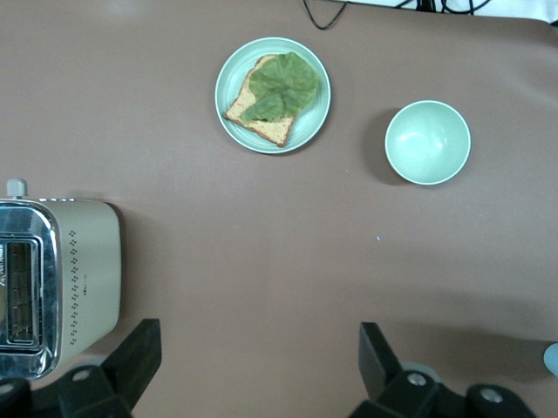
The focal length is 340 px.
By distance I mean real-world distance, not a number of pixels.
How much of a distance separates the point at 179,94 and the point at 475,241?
1.945ft

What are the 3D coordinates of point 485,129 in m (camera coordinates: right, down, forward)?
(0.356, -0.146, 0.586)

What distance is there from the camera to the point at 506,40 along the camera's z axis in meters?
0.579

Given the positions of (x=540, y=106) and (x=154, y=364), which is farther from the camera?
(x=540, y=106)

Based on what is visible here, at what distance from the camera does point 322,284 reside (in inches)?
24.03

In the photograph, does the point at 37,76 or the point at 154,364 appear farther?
the point at 37,76

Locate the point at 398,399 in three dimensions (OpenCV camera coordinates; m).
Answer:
(0.033, 0.053, 0.095)

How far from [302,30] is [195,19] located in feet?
0.639

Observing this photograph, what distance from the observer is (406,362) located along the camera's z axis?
0.606 m

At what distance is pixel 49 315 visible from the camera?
458 millimetres

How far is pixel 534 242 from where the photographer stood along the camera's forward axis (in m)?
0.588

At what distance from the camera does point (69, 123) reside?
0.625 m

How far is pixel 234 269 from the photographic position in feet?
2.029

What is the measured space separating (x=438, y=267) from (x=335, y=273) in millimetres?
183

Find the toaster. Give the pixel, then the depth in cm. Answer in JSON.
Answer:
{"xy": [52, 279], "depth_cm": 45.5}

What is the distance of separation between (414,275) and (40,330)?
589 mm

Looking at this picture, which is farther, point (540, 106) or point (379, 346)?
point (540, 106)

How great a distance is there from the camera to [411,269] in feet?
1.972
